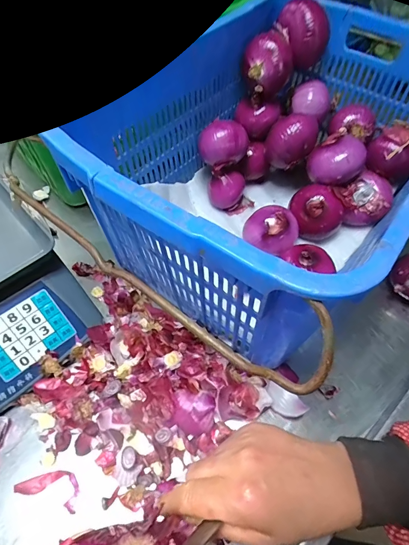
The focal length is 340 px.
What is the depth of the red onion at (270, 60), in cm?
60.5
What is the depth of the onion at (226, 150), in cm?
63.3
